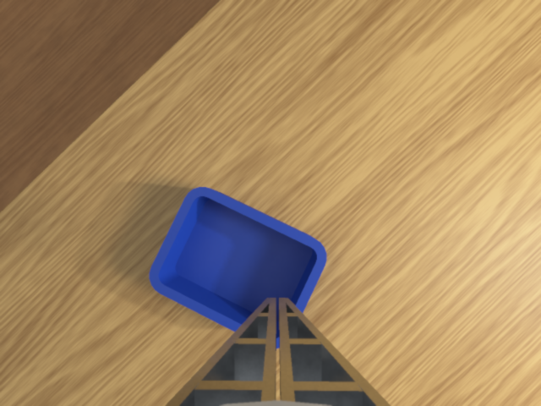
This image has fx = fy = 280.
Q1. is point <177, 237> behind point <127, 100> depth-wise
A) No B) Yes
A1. A

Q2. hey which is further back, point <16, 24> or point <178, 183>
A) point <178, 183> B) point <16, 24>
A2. B

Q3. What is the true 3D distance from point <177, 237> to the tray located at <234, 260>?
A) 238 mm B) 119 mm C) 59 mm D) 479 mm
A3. C

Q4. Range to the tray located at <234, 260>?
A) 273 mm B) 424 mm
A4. A

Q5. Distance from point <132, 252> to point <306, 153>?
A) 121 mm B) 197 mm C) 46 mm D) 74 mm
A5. B

